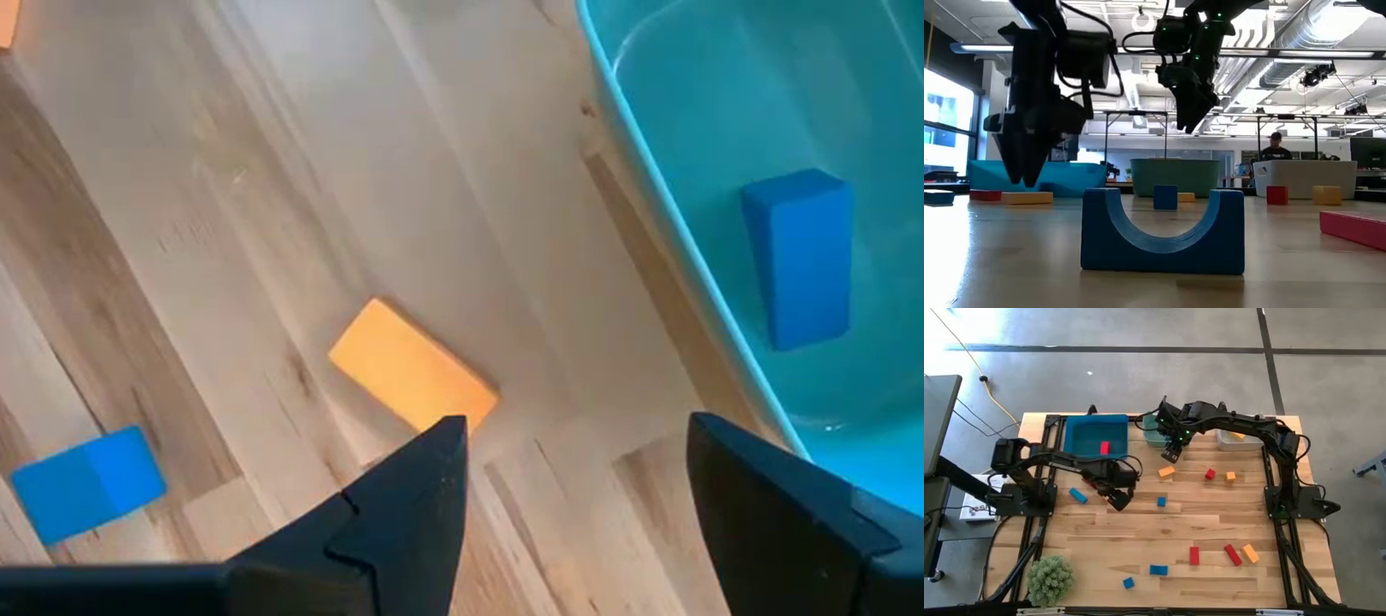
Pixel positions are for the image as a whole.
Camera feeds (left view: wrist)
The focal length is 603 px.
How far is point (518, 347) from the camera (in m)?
0.24
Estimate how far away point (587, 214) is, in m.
0.24
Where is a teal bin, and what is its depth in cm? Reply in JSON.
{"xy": [906, 148], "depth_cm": 23.3}
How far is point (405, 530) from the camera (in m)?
0.07
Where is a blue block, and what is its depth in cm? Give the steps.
Pixel: (91, 481)
Opposite edges: (74, 449), (105, 524)
Size in the image = sqrt((105 - 74)^2 + (524 - 449)^2) = 81 px
Physical size: about 2.9 cm
Depth = focal length * physical size / size in the image = 603 * 2.9 / 81 = 21.6 cm
